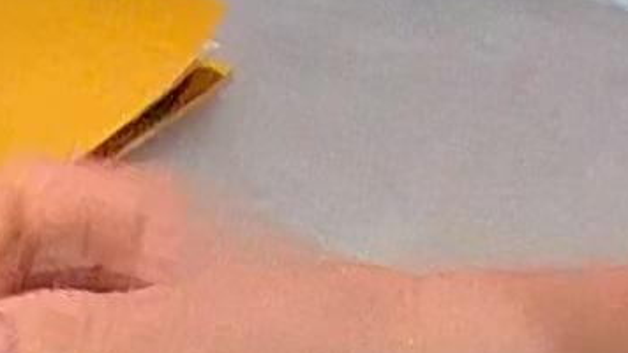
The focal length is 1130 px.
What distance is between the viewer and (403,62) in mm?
556

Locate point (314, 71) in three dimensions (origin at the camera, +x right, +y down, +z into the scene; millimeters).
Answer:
(0, -52, 556)

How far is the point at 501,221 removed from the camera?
572mm

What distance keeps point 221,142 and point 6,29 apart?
0.137m

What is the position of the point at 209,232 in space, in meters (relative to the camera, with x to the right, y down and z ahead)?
(-0.029, 0.015, 0.309)

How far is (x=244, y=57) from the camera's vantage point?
54.4cm

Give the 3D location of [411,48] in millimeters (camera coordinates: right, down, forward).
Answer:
(47, -62, 553)

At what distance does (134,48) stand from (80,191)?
26.9 centimetres

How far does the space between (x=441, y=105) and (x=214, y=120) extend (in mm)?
112

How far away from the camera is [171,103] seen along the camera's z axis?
54.1 centimetres

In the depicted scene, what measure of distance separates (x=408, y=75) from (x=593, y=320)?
0.254 meters

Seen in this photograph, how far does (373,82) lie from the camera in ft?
1.837

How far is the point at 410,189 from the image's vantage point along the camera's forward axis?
1.894 ft

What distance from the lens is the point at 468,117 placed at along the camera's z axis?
56.2 centimetres

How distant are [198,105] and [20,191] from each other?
0.253 m

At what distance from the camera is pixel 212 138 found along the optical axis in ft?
1.812

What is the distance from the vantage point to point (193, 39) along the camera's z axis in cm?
54.1

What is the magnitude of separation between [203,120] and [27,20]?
4.48 inches
